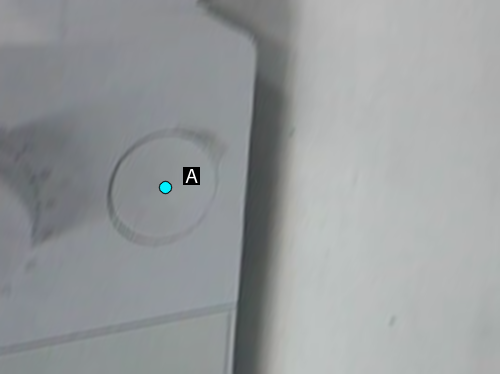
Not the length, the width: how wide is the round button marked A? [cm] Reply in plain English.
3.5cm, roughly.
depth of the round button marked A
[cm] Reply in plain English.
Somewhere near 27.6cm.
